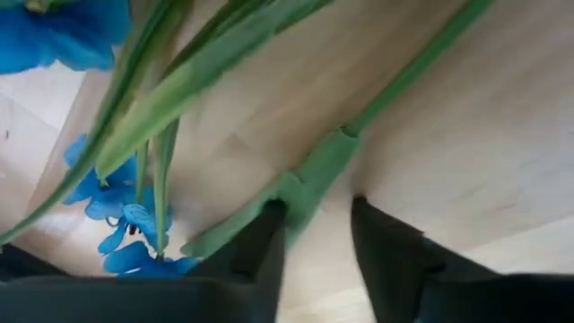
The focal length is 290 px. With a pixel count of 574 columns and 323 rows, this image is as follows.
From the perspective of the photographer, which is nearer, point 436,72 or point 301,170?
point 436,72

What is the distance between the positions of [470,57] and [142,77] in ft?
0.293

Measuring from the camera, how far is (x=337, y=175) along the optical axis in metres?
0.099

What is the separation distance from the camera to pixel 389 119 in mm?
84

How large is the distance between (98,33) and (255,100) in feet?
0.150

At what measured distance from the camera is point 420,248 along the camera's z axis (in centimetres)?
6.7

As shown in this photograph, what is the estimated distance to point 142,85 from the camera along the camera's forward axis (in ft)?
0.286

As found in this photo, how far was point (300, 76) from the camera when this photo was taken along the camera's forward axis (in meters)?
0.081

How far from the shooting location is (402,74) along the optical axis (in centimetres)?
7.6

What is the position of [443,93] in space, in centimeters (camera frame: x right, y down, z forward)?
(4.1, -1.9, 7.7)

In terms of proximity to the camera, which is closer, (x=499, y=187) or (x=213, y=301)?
(x=213, y=301)

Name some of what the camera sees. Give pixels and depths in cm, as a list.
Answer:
- leafy green stem (308, 175): 9.7 cm

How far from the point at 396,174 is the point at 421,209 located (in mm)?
18

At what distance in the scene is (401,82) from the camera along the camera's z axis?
7.7 cm

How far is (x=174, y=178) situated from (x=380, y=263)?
0.081 metres

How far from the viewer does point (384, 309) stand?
0.252ft

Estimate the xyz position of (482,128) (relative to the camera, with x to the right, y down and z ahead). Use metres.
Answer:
(0.054, -0.010, 0.081)

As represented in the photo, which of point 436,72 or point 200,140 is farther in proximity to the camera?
point 200,140
